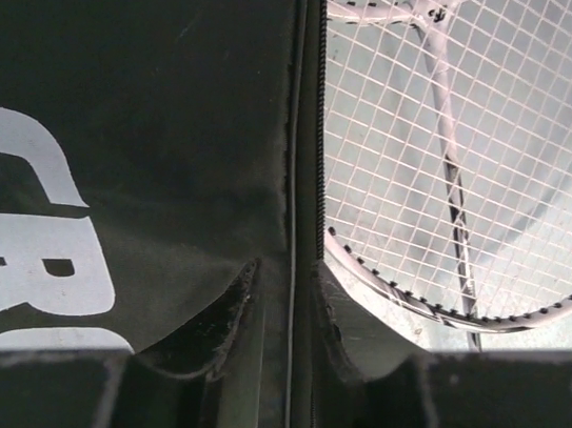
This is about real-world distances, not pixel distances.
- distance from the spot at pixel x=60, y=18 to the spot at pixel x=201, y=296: 0.111 metres
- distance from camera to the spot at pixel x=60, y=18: 0.141 metres
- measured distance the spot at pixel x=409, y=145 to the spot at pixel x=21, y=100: 0.162 metres
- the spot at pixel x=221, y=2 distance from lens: 0.161 metres
